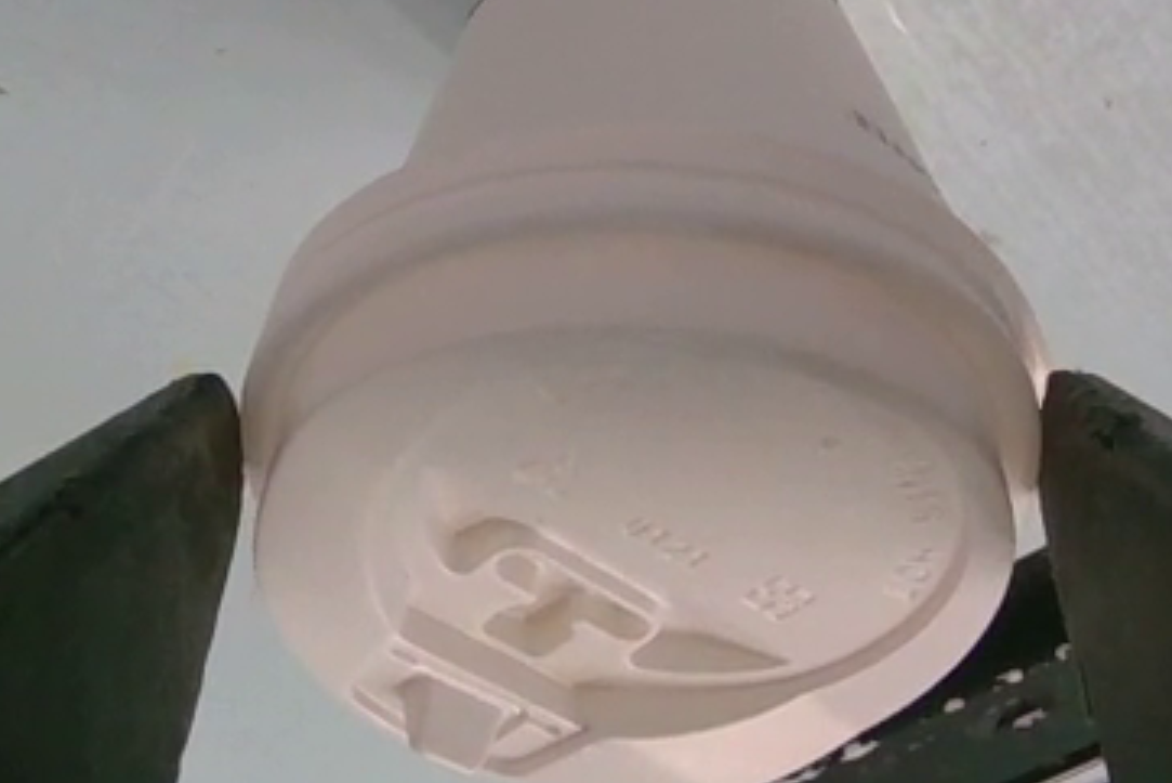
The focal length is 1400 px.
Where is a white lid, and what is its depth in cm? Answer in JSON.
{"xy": [641, 423], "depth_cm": 12.8}
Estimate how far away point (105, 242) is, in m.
0.280
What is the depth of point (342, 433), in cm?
13.3
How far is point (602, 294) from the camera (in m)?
0.125
